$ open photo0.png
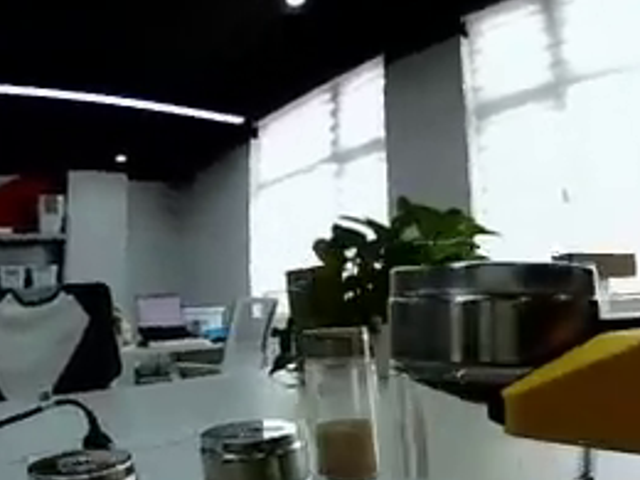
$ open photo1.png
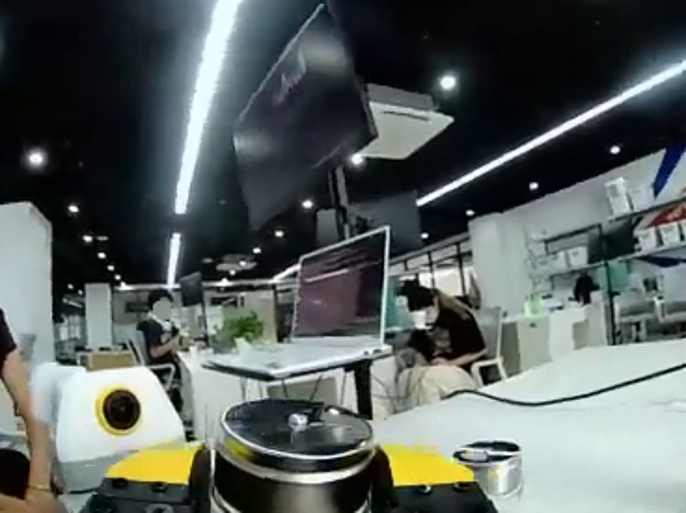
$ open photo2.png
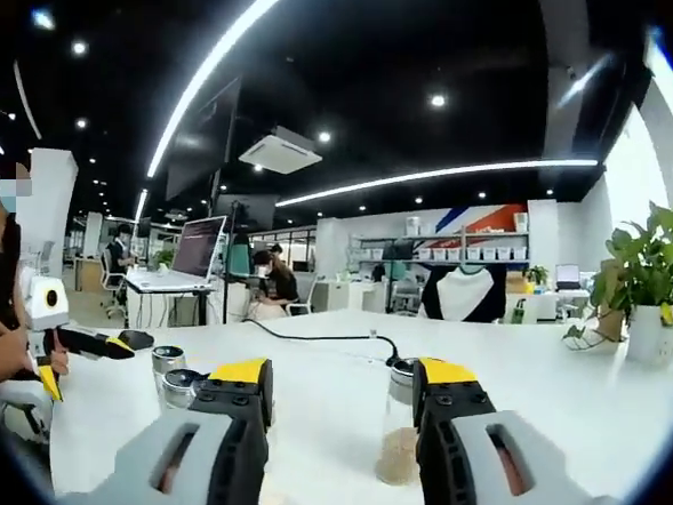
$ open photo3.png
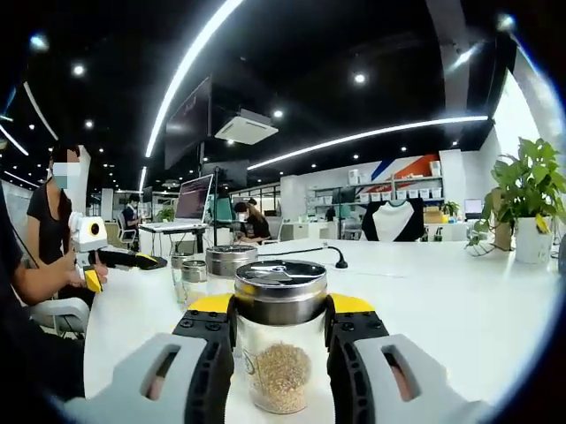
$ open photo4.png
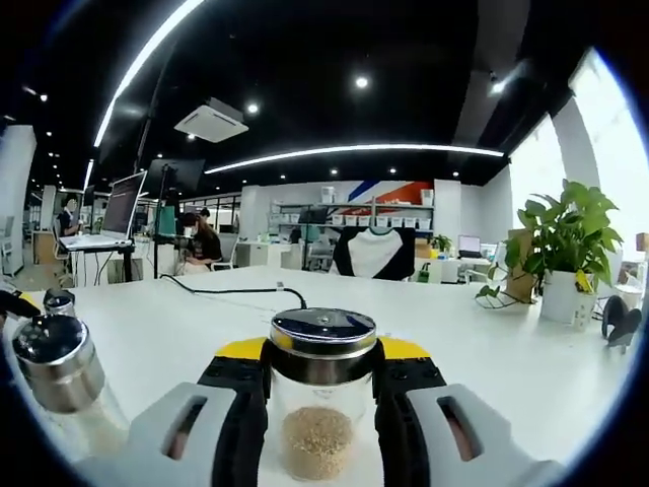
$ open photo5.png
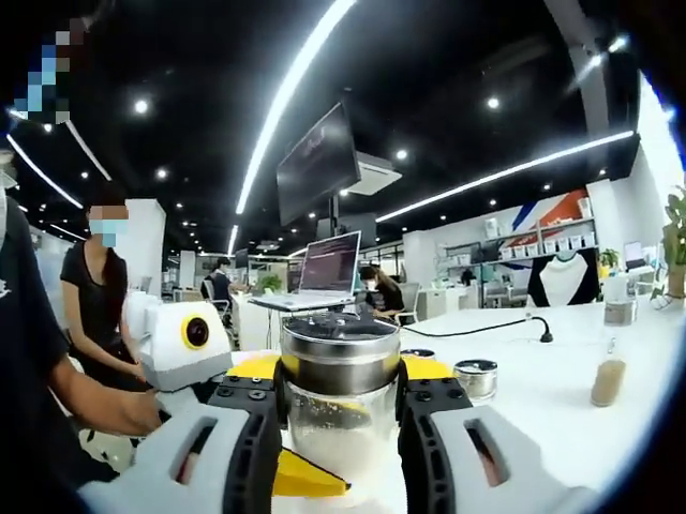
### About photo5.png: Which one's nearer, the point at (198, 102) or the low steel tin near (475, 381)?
The low steel tin near (475, 381) is closest.

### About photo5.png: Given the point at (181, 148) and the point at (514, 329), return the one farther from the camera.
That's the point at (181, 148).

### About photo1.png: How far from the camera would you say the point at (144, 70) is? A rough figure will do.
That's 8 feet.

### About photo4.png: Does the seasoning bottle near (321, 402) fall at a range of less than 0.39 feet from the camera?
Yes.

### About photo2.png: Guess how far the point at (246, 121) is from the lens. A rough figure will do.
Around 10 feet.

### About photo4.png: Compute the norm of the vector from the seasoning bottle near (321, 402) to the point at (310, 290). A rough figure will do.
Close to 2 feet.

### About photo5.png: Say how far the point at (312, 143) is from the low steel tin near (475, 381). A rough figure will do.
Around 3 feet, point to point.

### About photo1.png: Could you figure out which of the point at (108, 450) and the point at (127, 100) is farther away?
The point at (127, 100), by depth.

